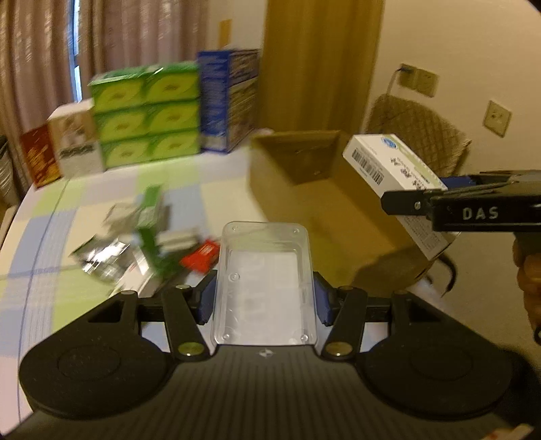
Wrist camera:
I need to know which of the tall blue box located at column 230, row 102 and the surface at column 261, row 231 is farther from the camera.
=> The farther one is the tall blue box located at column 230, row 102.
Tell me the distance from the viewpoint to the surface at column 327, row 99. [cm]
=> Approximately 86.1 cm.
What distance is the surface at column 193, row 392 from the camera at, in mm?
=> 44 mm from the camera.
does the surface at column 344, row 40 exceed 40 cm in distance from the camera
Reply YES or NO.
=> YES
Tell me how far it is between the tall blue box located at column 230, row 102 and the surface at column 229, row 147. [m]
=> The distance is about 0.129 m.
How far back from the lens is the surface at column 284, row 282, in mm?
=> Looks like 135 mm.
